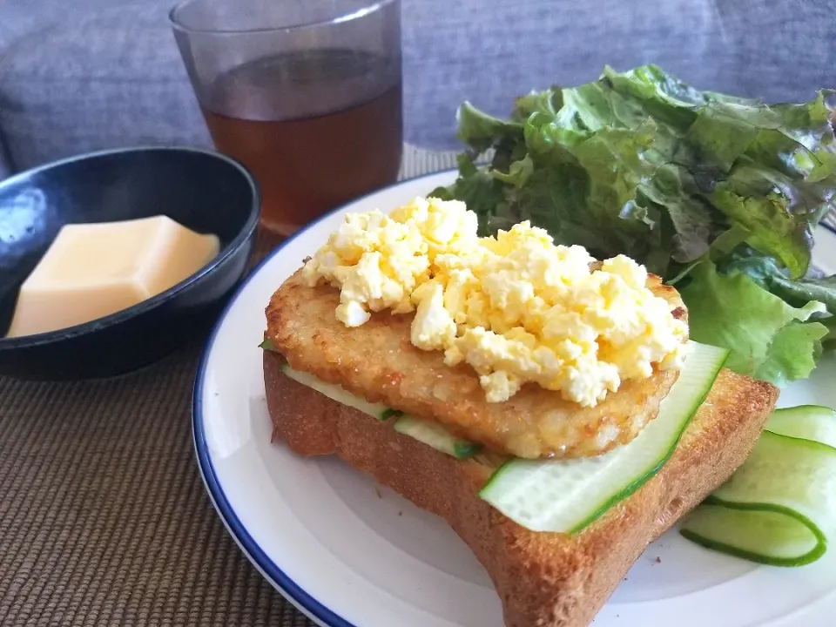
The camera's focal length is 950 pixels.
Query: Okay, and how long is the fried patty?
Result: 0.092 m
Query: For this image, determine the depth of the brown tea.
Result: 0.349 m
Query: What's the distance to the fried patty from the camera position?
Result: 0.227 m
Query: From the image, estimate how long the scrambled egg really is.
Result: 0.090 m
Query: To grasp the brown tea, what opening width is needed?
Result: 0.071 m
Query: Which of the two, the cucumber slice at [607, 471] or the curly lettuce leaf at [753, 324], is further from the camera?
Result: The curly lettuce leaf
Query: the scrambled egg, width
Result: 0.043 m
